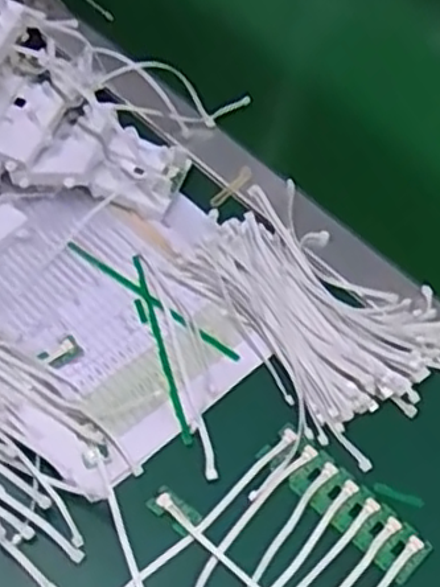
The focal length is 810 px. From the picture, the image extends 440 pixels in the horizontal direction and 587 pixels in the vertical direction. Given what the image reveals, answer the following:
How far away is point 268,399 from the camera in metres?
0.522

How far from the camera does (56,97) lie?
595 millimetres

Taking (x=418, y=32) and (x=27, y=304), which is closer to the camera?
(x=27, y=304)

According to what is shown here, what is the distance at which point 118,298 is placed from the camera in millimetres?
562

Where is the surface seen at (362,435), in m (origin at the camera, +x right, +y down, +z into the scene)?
(0.090, 0.089, 0.511)

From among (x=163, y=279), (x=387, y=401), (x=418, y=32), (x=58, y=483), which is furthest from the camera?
(x=418, y=32)

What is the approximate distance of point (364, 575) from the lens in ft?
1.504

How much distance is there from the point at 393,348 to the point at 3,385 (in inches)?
10.00

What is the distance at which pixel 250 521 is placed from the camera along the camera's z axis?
0.476m

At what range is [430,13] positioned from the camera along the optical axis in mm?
1101

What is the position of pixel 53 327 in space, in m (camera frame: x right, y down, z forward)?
(-0.112, 0.023, 0.542)

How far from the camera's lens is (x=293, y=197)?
62.5cm

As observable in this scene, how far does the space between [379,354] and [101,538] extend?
217mm

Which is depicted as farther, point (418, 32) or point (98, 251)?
point (418, 32)

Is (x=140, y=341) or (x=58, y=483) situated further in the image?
(x=140, y=341)

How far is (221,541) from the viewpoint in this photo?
1.534 ft

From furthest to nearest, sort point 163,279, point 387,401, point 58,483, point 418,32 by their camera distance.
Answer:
1. point 418,32
2. point 163,279
3. point 387,401
4. point 58,483

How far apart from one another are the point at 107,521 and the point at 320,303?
0.206 meters

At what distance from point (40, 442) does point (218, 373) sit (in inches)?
4.87

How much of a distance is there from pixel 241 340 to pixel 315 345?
5.0cm

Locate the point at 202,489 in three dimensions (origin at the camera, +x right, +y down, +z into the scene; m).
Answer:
(-0.010, 0.118, 0.485)

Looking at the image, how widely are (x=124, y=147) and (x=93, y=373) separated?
0.187 m

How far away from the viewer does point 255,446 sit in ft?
1.648
